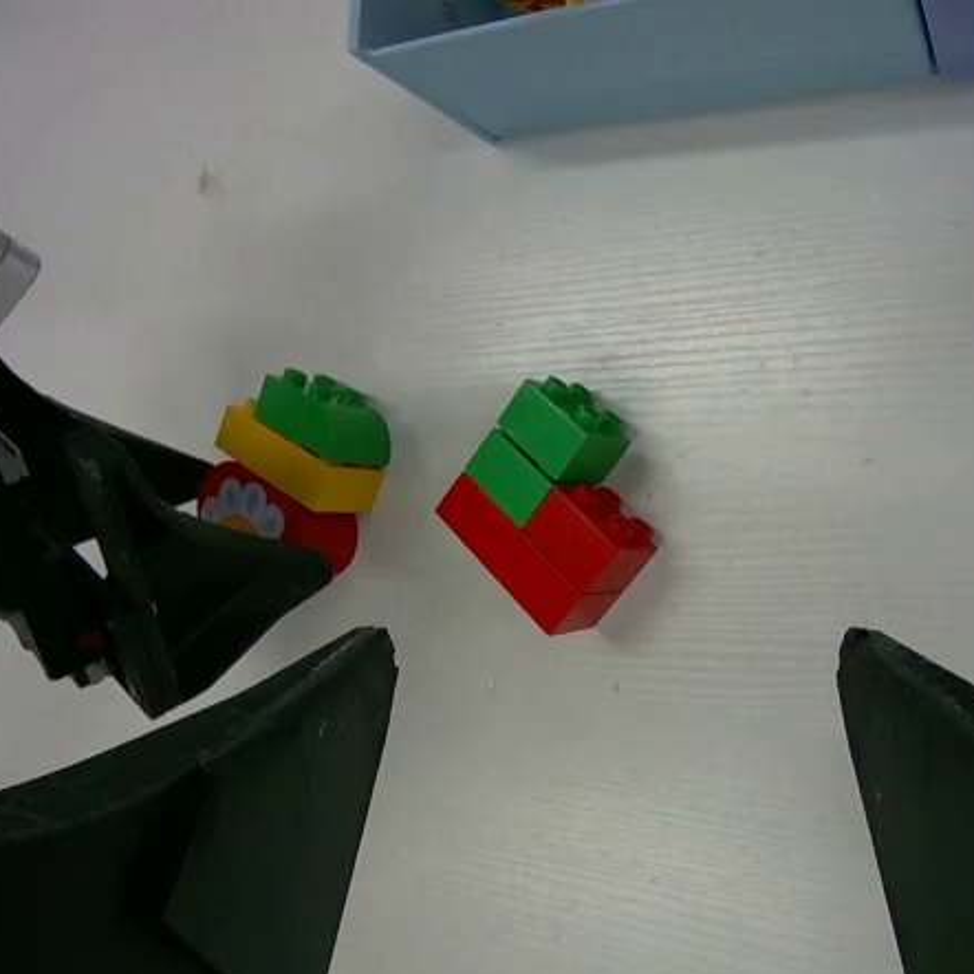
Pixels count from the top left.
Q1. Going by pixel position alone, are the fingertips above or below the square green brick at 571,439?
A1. below

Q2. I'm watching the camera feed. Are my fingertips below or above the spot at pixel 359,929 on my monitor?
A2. above

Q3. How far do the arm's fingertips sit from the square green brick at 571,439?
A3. 14.1 cm

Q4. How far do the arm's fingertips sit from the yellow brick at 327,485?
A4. 21.5 cm

